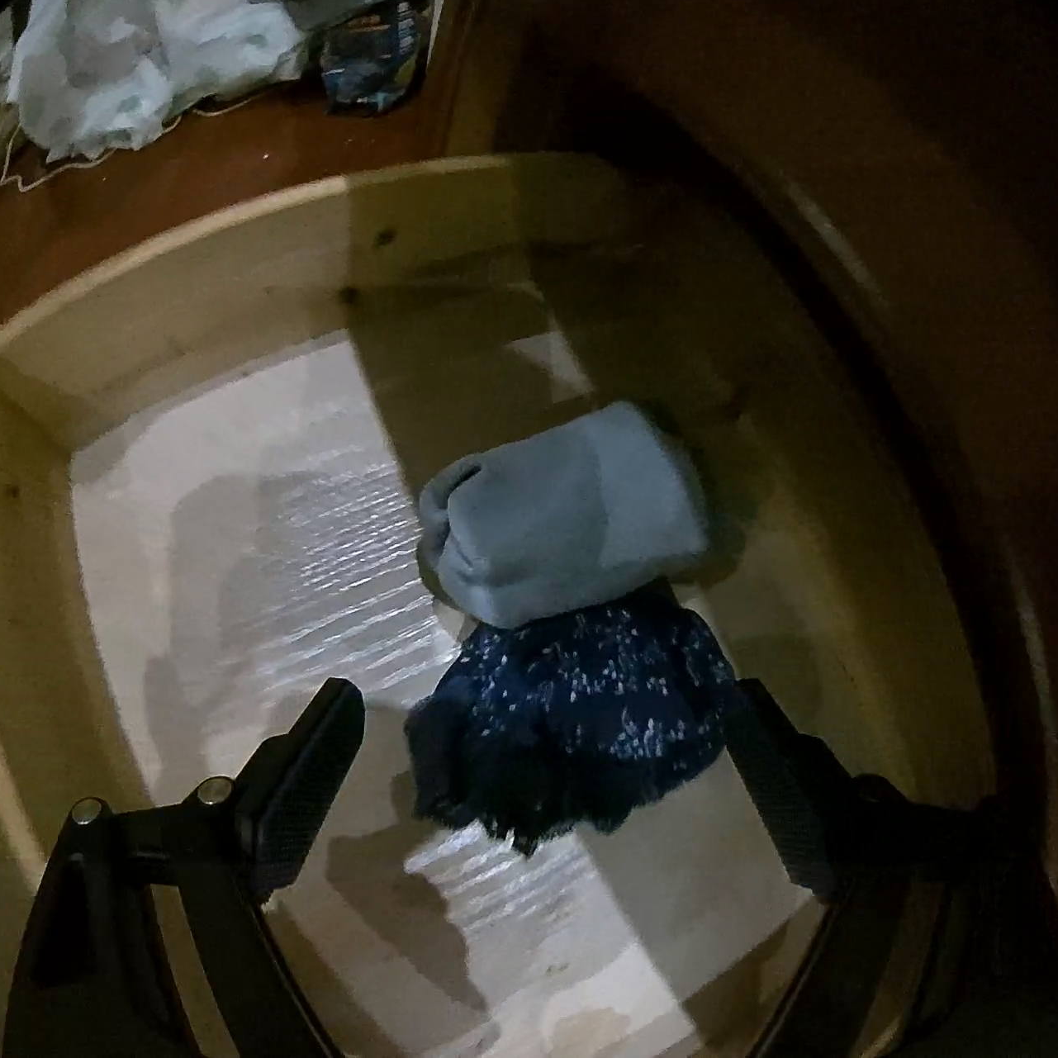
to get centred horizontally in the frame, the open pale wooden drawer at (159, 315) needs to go right.
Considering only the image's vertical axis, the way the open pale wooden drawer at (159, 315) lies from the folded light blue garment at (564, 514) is up.
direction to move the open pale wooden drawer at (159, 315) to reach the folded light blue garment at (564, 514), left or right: right
